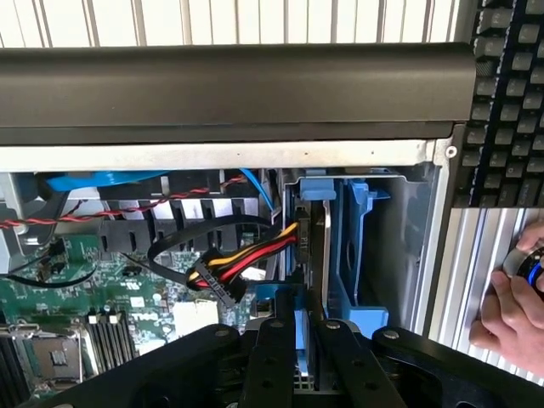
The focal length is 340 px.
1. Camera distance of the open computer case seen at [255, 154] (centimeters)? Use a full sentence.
The picture puts the open computer case seen at [255, 154] at a depth of 14.0 cm.
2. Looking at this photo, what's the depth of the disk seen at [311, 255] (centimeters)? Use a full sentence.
From where the picture was taken, the disk seen at [311, 255] is about 17.6 cm away.
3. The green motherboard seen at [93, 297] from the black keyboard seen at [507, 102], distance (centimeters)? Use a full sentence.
The straight-line distance between the green motherboard seen at [93, 297] and the black keyboard seen at [507, 102] is 42.0 cm.
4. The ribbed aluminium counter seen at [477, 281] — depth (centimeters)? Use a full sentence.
The ribbed aluminium counter seen at [477, 281] sits 36.7 cm from the camera.
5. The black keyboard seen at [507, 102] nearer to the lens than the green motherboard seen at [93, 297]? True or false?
true
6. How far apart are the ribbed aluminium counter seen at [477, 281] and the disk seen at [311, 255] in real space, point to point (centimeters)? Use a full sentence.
The distance separating the ribbed aluminium counter seen at [477, 281] and the disk seen at [311, 255] is roughly 28.7 cm.
